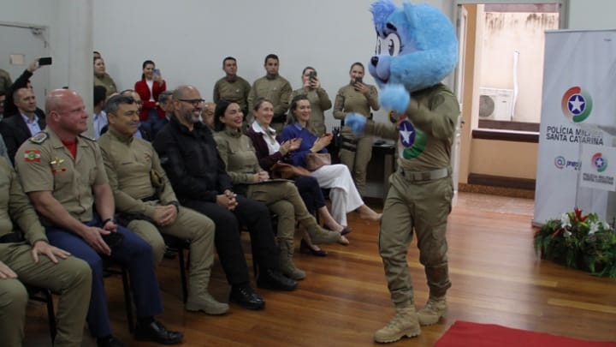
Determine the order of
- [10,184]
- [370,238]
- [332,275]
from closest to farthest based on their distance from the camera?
[10,184] → [332,275] → [370,238]

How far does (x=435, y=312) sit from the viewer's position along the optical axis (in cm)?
385

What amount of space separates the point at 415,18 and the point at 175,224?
5.74ft

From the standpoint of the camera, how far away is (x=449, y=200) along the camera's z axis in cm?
356

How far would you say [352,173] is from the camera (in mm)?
7449

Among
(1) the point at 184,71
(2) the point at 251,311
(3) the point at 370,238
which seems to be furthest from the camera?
(1) the point at 184,71

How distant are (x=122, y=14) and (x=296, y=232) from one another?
17.7 ft

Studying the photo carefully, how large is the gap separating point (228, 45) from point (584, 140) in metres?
4.84

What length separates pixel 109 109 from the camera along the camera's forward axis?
12.5ft

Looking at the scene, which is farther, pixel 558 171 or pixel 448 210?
pixel 558 171

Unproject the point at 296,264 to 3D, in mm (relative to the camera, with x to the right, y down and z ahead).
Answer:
(-85, 671, 4969)

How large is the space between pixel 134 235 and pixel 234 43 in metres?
5.78

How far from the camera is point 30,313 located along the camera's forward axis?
3.87 metres

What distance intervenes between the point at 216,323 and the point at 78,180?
3.63 feet

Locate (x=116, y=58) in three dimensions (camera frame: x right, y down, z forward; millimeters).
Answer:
(-2798, -1677, 9828)

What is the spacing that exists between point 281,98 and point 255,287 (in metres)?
4.01

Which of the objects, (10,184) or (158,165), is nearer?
(10,184)

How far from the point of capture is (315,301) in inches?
165

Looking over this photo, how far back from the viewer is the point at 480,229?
636 centimetres

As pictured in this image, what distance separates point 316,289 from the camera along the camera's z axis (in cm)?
442

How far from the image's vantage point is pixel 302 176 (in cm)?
516

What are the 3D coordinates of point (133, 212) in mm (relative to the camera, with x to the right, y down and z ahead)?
(-983, 216, 3775)

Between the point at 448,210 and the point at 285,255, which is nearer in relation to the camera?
the point at 448,210
